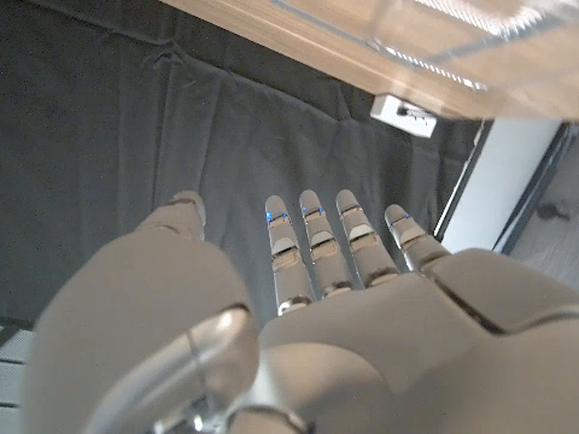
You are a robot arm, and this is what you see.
Which is nearer in depth, the spot at pixel 27,245 or the spot at pixel 64,109?
spot at pixel 64,109
How far apart are the spot at pixel 64,109 and the spot at pixel 532,247 in real space, point to point in inches?
78.7
Please report how much more distance separates the camera from the spot at pixel 532,247 than from the spot at pixel 70,97. [inches]
30.0
What's the camera depth reading for the spot at pixel 315,148 in inches?
26.8
